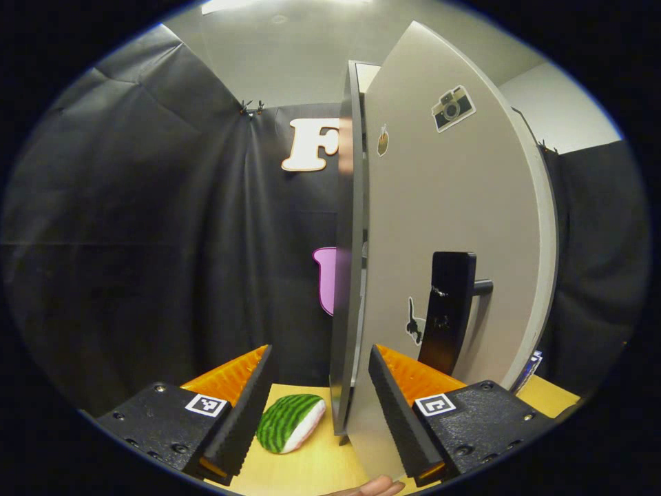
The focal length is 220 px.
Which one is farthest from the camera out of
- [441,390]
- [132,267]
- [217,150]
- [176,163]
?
[217,150]

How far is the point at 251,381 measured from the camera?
85mm

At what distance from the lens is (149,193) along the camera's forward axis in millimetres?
324

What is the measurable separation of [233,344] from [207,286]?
9.84 inches

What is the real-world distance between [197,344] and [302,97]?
1.222m

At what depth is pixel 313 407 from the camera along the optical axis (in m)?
0.426

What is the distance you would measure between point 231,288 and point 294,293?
0.226 meters

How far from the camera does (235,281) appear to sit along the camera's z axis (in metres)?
0.694

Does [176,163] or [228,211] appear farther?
[228,211]

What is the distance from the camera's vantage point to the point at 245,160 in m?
0.775

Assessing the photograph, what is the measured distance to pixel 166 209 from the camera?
0.390 m

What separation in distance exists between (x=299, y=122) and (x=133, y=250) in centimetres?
81.2

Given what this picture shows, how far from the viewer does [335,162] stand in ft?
2.518

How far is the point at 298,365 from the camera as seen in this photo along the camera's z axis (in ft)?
2.425

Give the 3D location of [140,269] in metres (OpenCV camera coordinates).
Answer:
(-0.369, 0.047, 0.309)

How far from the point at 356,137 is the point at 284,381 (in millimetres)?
934

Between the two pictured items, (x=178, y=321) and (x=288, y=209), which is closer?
(x=178, y=321)

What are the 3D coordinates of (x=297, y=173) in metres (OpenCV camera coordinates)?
(-0.123, -0.315, 0.775)

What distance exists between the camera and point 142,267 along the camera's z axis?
317 mm

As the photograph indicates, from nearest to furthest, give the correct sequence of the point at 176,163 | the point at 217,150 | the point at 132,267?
the point at 132,267 < the point at 176,163 < the point at 217,150

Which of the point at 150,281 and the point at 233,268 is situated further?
the point at 233,268

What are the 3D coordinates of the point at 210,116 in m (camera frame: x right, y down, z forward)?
(-0.371, -0.475, 0.496)

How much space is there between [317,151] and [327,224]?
1.073 feet
